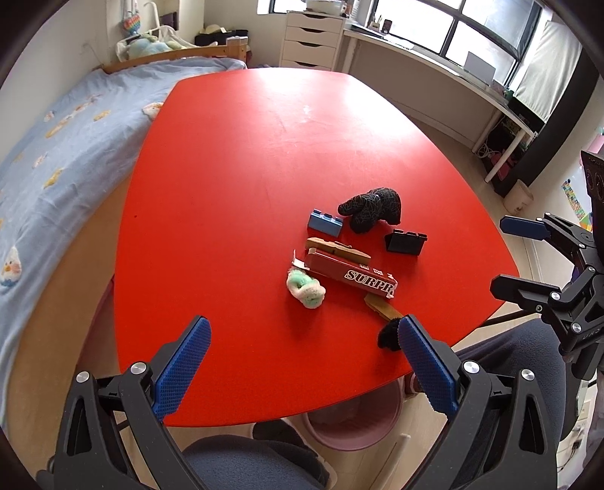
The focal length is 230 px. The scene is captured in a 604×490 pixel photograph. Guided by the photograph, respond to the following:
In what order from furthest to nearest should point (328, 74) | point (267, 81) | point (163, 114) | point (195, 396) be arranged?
point (328, 74), point (267, 81), point (163, 114), point (195, 396)

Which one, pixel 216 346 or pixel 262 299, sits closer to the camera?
pixel 216 346

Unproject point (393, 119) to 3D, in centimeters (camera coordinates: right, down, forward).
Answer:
(18.4, -28.5, 40.1)

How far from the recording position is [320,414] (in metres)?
0.50

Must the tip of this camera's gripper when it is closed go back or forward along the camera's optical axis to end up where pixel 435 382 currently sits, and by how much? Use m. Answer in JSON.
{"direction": "back", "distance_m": 0.062}

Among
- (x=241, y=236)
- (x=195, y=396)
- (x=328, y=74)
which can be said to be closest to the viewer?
(x=195, y=396)

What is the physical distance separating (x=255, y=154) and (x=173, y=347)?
25.5cm

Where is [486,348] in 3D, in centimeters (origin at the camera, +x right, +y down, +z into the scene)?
(30.8, 15.9, 28.3)

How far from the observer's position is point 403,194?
27.5 cm

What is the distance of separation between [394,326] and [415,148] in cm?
33.8

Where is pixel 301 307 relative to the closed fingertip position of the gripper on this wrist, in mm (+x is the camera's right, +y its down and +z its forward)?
(-2, 7, 53)

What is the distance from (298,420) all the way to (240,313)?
1.664 ft

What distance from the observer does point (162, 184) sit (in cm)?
22.8

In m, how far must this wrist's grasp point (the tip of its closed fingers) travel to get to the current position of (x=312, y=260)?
0.07

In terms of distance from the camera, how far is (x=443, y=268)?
8.86 inches

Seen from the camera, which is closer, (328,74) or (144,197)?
(144,197)

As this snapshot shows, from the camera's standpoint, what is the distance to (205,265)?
0.617 ft

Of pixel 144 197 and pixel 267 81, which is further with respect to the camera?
pixel 267 81

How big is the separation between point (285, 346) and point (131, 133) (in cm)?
57.6

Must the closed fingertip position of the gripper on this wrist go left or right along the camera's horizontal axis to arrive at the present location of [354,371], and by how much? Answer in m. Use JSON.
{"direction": "right", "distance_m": 0.039}

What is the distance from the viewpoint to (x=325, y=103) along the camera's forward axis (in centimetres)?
38.8

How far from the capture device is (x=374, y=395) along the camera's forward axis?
18.34 inches

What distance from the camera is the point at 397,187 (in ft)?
0.92

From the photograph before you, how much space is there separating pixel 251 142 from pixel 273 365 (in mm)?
273

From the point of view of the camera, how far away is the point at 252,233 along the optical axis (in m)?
0.21

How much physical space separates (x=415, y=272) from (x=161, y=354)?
8.79 inches

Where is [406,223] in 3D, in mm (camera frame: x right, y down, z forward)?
(117, -37, 249)
